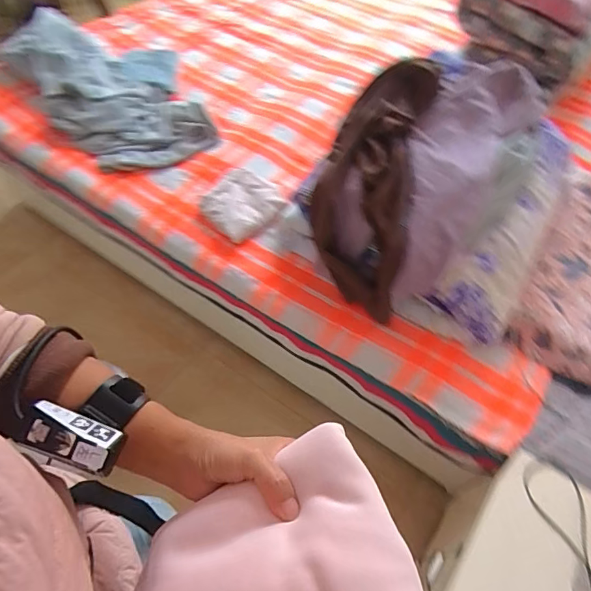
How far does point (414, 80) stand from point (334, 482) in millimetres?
938

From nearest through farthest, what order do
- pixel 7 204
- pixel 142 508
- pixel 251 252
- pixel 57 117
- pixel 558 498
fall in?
pixel 142 508, pixel 558 498, pixel 251 252, pixel 57 117, pixel 7 204

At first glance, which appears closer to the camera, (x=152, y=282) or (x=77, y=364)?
(x=77, y=364)

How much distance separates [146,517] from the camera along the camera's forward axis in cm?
47.3

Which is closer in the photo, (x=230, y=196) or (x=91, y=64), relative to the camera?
(x=230, y=196)

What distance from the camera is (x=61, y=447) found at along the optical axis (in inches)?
12.05

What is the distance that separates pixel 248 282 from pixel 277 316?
0.113 m

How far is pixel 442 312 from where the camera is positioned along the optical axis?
964mm

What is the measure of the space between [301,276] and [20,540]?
0.921m

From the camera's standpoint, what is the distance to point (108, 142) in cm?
134.2

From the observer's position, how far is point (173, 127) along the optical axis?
1358 millimetres

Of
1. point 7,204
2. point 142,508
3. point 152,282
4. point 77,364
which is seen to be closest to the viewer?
point 77,364

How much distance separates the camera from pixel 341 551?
10.12 inches

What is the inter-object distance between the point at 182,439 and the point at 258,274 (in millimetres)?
779

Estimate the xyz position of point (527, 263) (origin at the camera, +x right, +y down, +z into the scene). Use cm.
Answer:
(53.7, -7.2, 98.3)

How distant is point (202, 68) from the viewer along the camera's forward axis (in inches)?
63.06

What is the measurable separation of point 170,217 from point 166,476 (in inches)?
36.60

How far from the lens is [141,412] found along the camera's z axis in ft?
1.171

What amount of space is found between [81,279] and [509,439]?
1.568 meters

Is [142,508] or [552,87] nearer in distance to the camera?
[142,508]

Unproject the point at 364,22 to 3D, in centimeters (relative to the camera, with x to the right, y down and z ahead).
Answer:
(25.8, -100.1, 163.8)

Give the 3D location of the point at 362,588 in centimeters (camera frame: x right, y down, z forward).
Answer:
(3.8, 16.7, 23.9)

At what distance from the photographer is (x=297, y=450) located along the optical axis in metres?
0.338
